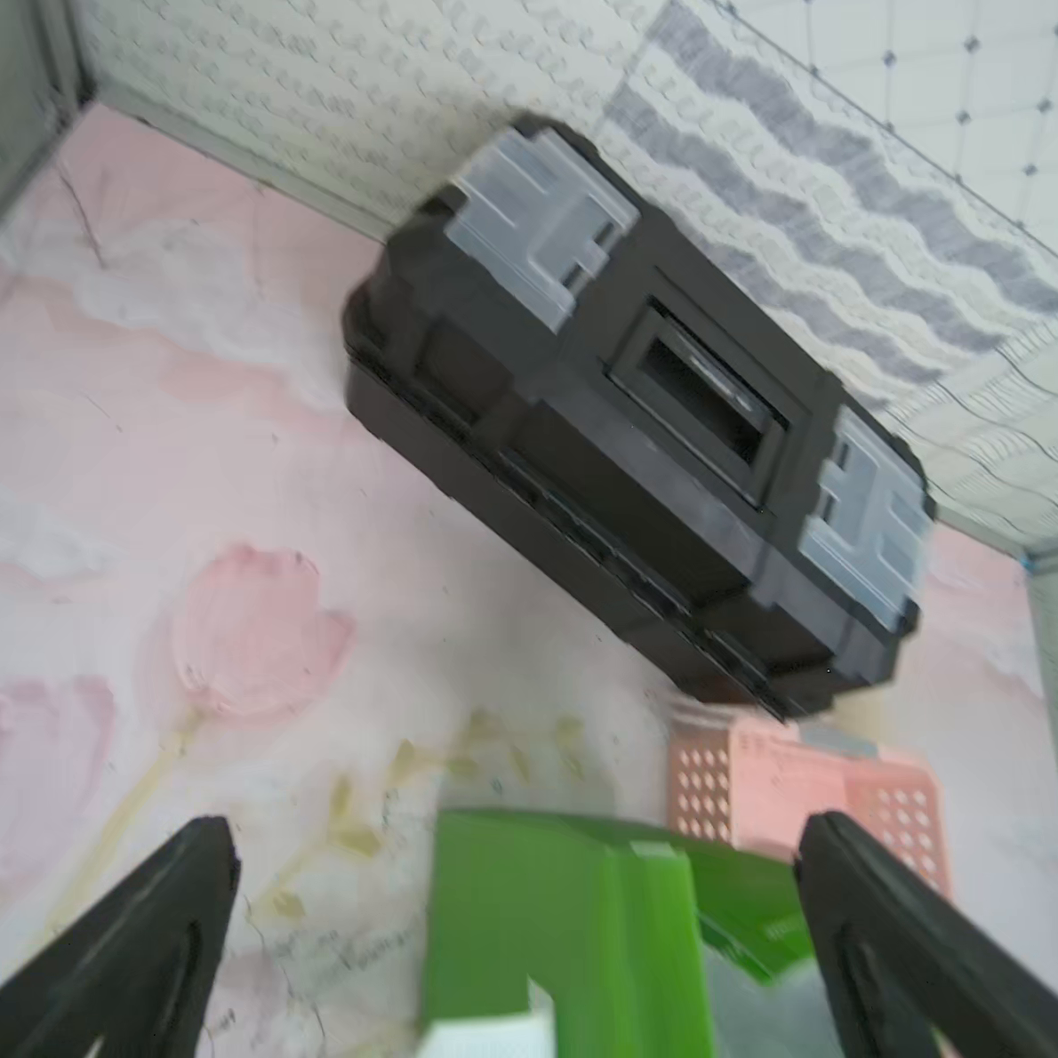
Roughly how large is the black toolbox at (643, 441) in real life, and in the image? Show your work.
True span ≈ 39.4 cm
Edges: (408, 219), (890, 673)
Apparent span = √((890 − 408)² + (673 − 219)²) = 662 px
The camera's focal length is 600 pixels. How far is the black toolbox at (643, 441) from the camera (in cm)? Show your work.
Depth = focal length × true span / apparent span = 600 × 39.4 / 662 = 35.7 cm
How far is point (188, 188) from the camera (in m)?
0.478
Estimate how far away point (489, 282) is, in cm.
33.5
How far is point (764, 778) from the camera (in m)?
0.507
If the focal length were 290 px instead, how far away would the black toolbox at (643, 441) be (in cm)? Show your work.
Depth = focal length × true span / apparent span = 290 × 39.4 / 662 = 17.3 cm
